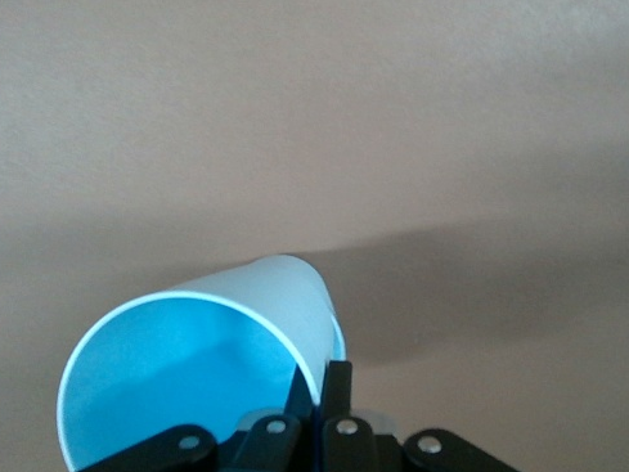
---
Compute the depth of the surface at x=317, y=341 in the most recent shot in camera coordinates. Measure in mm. 162 mm
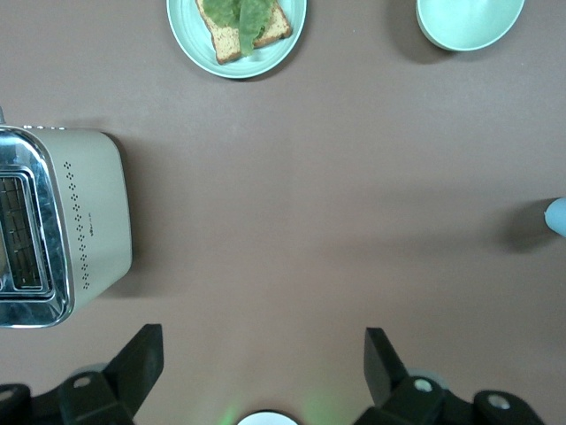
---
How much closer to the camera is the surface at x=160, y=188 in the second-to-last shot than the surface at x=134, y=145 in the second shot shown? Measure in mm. 253 mm
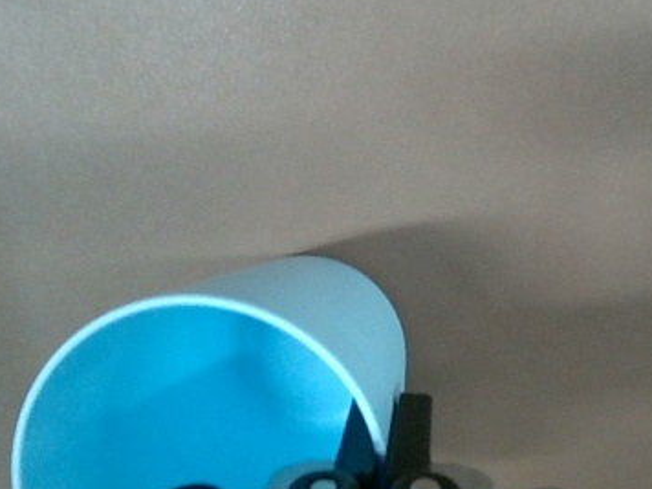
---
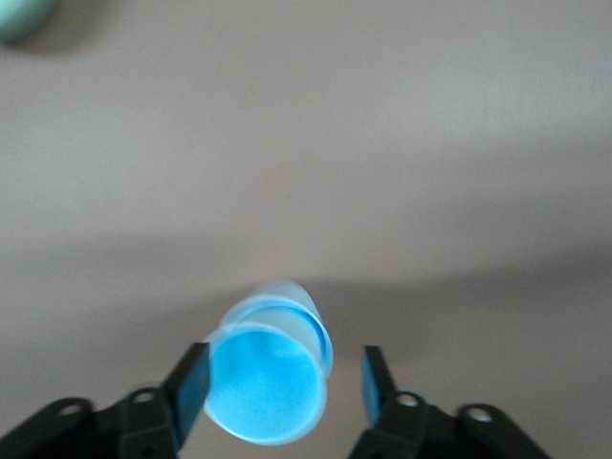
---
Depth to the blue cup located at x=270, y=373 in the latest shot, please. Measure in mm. 208 mm
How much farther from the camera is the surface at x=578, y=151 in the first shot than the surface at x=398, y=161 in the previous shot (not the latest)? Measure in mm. 78 mm
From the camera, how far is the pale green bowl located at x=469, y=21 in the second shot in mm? 480 mm
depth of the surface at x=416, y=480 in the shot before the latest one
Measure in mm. 123 mm
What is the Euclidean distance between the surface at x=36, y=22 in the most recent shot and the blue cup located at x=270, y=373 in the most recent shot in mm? 328 mm
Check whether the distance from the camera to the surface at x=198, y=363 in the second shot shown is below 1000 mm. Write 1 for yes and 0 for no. 1
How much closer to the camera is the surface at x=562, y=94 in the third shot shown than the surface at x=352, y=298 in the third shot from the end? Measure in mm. 407 mm
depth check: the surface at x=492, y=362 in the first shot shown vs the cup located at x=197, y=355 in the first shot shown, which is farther the surface at x=492, y=362 in the first shot shown
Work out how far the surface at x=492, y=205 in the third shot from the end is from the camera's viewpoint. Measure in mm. 545 mm
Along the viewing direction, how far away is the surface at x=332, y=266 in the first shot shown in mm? 303 mm
